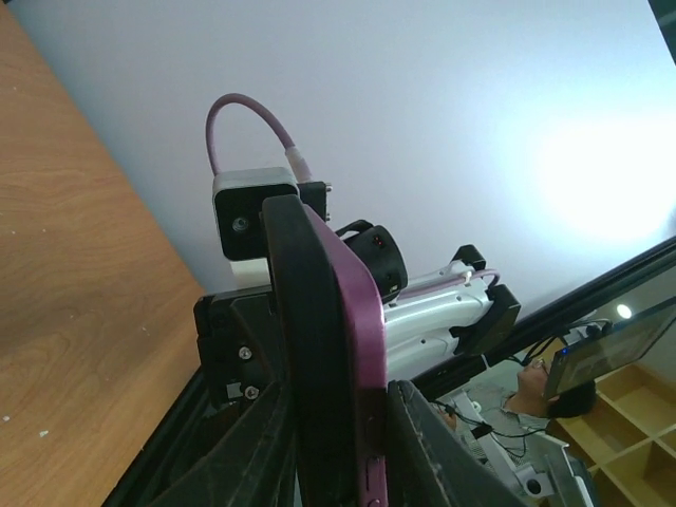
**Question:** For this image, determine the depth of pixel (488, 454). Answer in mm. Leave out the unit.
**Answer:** 783

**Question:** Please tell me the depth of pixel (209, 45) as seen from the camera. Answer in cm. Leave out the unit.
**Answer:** 71.9

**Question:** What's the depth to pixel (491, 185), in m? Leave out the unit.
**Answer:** 0.752

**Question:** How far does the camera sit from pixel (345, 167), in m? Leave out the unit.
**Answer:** 0.750

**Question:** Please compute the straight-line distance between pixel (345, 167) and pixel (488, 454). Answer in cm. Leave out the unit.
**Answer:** 60.6

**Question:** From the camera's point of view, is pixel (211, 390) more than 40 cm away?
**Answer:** no

